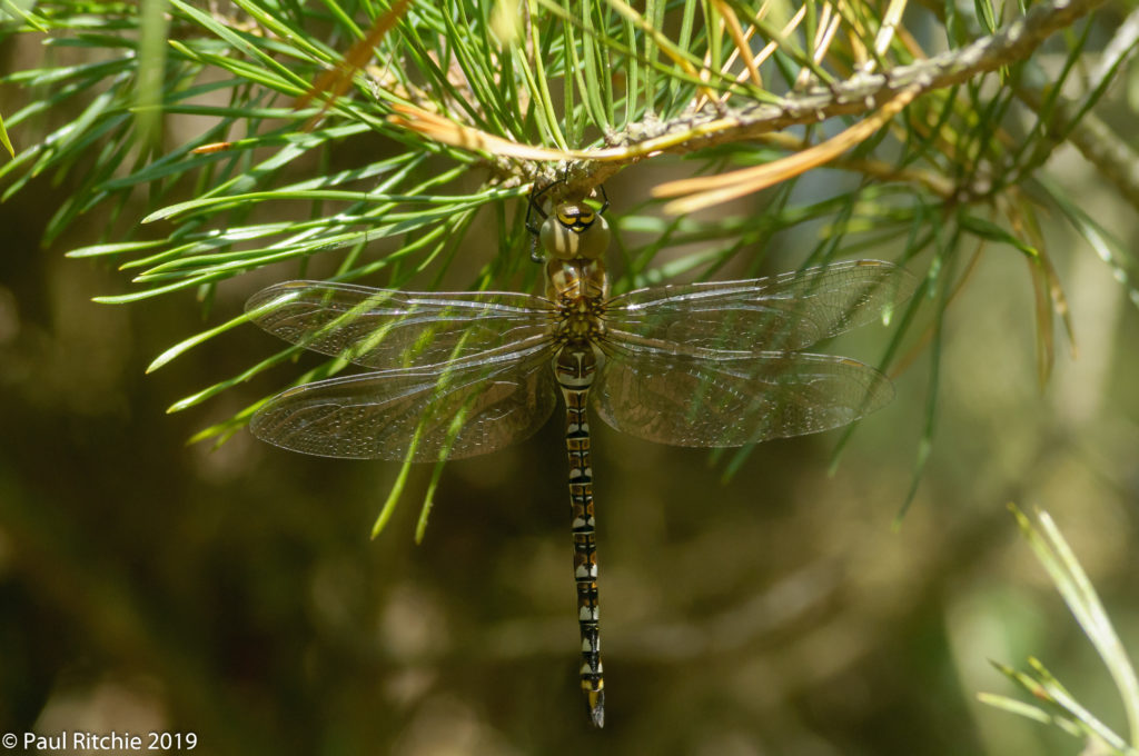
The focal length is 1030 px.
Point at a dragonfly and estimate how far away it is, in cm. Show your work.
Pixel: (583, 364)
Opposite edges: (255, 414), (880, 372)
Apparent span = √((880 - 255)² + (414 - 372)²) = 626 px
True span ≈ 7.6 cm
Distance from the camera = focal length × true span / apparent span = 1030 × 7.6 / 626 = 12.5 cm
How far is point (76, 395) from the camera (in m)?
0.181
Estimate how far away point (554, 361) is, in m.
0.133
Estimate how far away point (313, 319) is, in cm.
10.6
